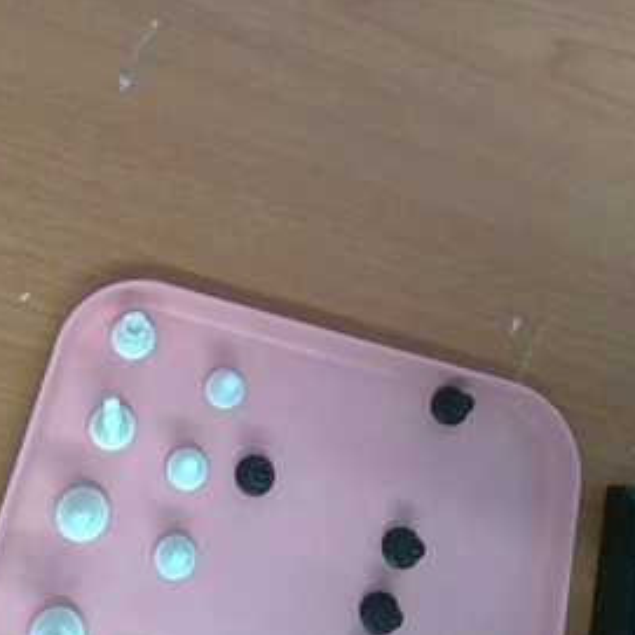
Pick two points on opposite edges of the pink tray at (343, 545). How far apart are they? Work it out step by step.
Actual size ≈ 22.3 cm
Opposite edges: (3, 507), (568, 571)
Apparent size = √((568 - 3)² + (571 - 507)²) = 569 px
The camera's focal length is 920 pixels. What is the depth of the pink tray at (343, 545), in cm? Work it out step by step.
Depth = focal length × actual size / apparent size = 920 × 22.3 / 569 = 36.1 cm
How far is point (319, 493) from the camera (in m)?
0.365
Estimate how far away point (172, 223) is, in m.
0.397
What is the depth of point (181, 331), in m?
0.379
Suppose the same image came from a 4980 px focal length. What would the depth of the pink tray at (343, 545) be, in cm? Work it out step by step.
Depth = focal length × actual size / apparent size = 4980 × 22.3 / 569 = 195.2 cm
